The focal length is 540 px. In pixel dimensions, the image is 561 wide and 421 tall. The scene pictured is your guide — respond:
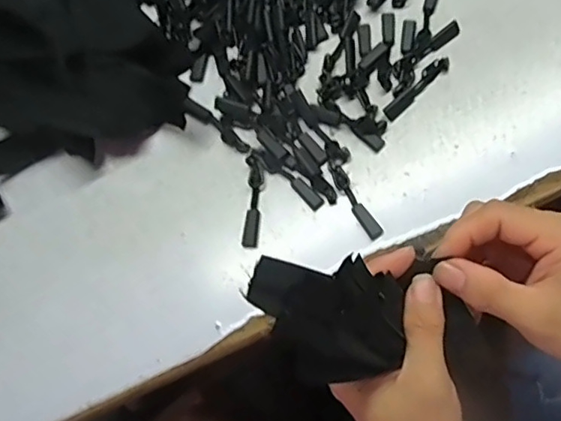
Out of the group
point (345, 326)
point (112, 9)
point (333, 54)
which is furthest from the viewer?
point (112, 9)

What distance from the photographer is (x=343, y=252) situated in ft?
1.12

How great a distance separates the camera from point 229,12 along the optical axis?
401mm

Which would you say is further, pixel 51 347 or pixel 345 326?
pixel 51 347

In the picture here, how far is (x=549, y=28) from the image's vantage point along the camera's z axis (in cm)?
35.5

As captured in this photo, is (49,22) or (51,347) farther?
(49,22)

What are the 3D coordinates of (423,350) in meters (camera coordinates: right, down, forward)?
(0.068, 0.066, 0.245)

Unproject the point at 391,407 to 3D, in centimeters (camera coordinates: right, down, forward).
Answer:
(5.2, 9.2, 24.6)

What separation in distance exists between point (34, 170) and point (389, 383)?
0.948 feet

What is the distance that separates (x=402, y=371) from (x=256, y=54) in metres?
0.24

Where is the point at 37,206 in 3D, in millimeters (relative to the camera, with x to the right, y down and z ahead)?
(-156, -1, 404)

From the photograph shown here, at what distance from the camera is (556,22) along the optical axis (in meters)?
0.35

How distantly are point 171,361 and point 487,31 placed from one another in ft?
0.99

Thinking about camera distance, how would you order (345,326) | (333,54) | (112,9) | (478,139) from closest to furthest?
(345,326) < (478,139) < (333,54) < (112,9)

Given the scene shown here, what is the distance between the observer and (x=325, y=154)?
0.36 metres

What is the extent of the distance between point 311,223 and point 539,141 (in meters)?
0.16

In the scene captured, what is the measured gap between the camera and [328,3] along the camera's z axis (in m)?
0.39

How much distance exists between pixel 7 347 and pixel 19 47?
0.657 ft

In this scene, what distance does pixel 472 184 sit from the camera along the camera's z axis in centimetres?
33.3

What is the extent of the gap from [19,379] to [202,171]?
0.17 m

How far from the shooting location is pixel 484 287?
0.798ft

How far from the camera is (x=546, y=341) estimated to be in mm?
239

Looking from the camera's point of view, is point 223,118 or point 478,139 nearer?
point 478,139
